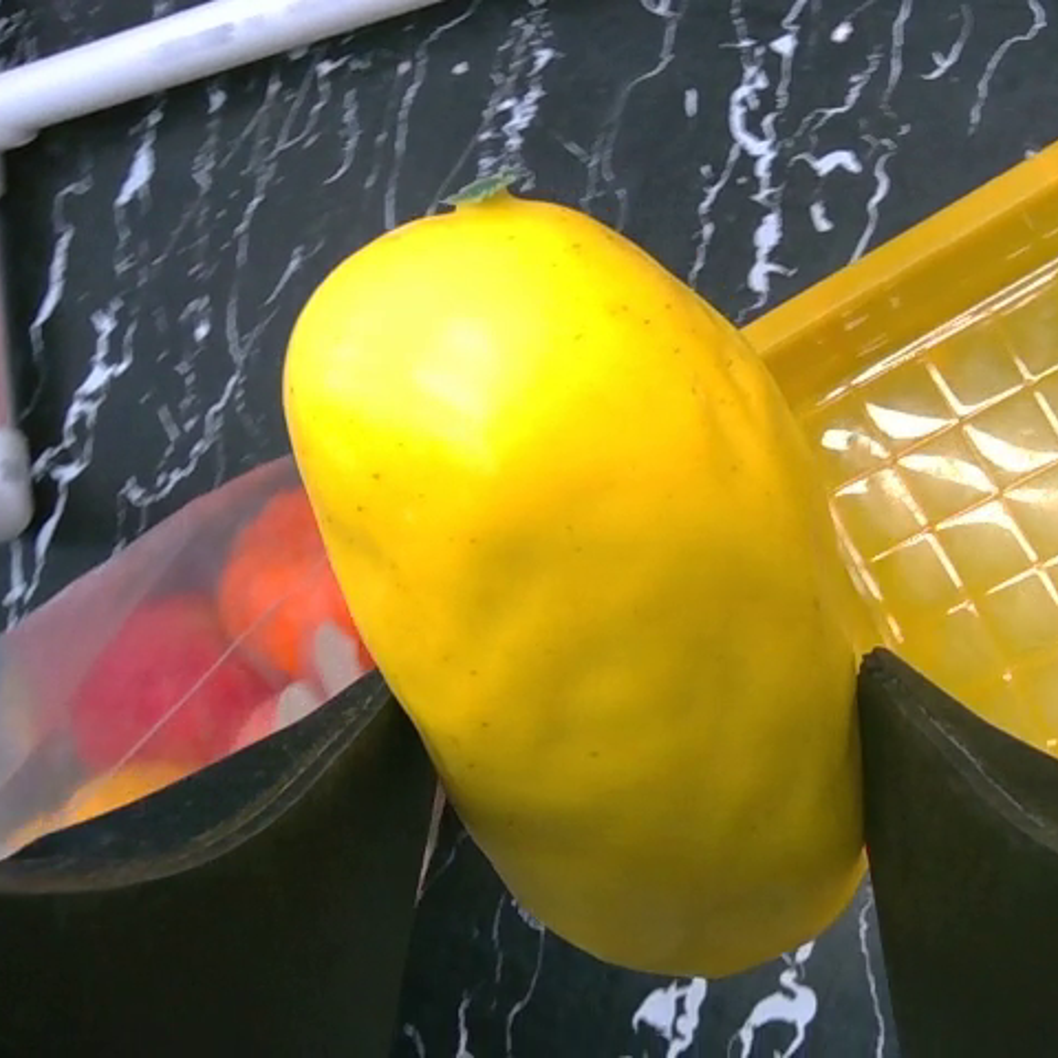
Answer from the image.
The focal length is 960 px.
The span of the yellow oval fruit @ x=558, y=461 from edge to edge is 2.2 inches.
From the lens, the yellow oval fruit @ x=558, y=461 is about 3.6 inches away.
